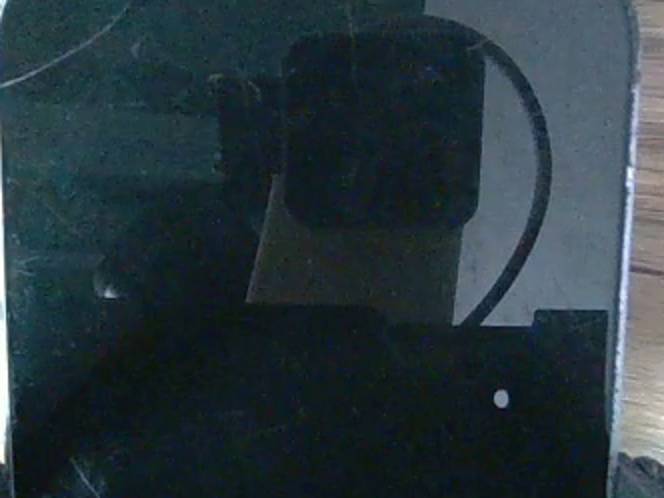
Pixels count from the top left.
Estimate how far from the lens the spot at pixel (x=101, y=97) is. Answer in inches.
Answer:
It's about 3.4 in away.
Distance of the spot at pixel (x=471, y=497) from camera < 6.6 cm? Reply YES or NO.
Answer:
NO
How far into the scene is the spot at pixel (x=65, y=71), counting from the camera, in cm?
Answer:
The spot at pixel (x=65, y=71) sits about 8.5 cm away.
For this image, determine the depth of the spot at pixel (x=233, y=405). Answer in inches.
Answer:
That's 3.6 in.
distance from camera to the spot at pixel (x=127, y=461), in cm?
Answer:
9.1 cm or so.
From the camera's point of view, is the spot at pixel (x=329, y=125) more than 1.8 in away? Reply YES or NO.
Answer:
YES
